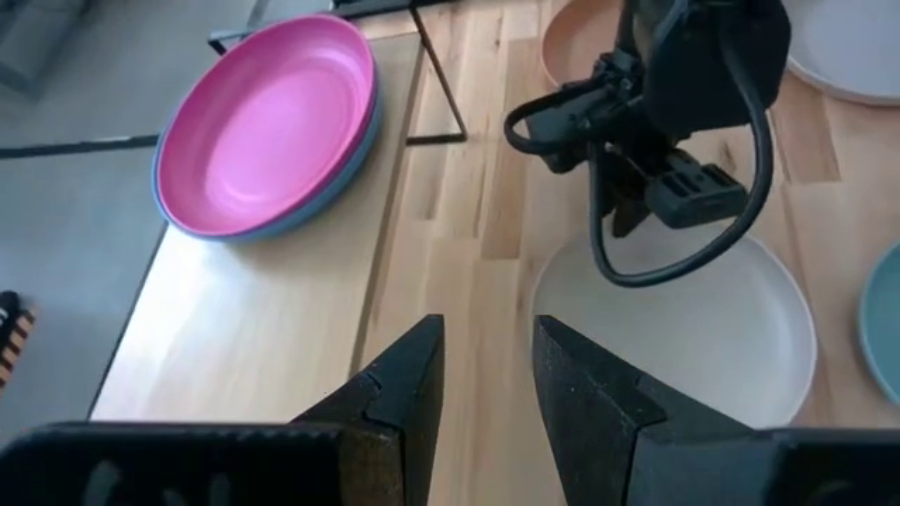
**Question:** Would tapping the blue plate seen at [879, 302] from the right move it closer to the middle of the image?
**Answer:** yes

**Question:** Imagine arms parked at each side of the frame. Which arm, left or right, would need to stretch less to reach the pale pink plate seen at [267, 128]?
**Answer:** left

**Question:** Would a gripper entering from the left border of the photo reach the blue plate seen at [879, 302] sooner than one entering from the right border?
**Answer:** no

